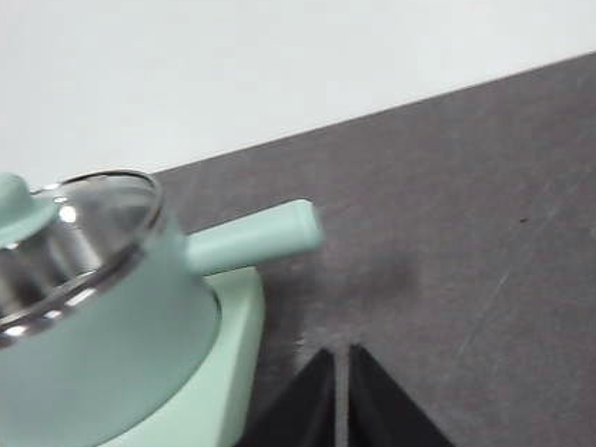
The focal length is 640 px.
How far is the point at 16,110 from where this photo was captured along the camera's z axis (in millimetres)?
809

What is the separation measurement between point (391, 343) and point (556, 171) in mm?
223

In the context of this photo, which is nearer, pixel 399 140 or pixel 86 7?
pixel 399 140

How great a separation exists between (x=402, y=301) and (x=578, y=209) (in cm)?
15.3

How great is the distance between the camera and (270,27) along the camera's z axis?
726mm

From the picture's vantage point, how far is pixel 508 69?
0.722m

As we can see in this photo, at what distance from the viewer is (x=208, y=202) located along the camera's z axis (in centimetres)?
69.8

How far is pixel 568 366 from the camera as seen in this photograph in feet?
1.188

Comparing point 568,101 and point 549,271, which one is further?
point 568,101

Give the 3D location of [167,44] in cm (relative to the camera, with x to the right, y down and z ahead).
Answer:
(-14.9, -20.6, 74.8)

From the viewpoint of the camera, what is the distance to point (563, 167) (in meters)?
0.531

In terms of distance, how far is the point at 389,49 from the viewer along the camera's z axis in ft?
2.379

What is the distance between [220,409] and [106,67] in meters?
0.538

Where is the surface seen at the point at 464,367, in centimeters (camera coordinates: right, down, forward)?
(10.1, 8.8, 38.8)

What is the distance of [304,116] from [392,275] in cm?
34.4

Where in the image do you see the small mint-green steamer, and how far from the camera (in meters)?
[86, 340], 0.333 meters

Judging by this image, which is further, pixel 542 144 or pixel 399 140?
pixel 399 140

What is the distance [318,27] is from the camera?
0.721 m
